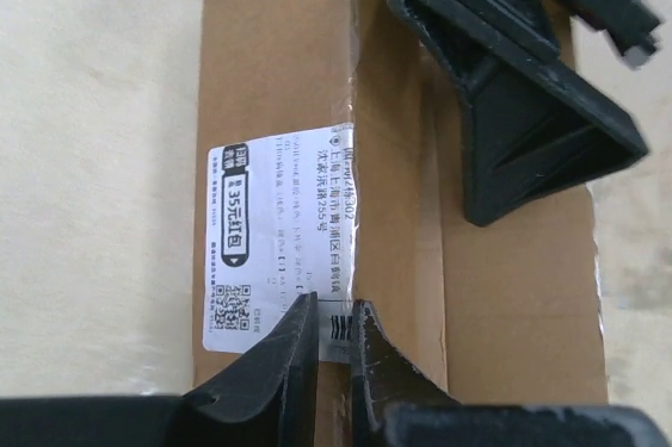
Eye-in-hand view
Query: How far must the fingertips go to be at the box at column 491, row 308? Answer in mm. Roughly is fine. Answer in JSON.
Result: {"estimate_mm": 82}
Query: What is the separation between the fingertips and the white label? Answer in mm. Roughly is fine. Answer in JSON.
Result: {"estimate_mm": 36}
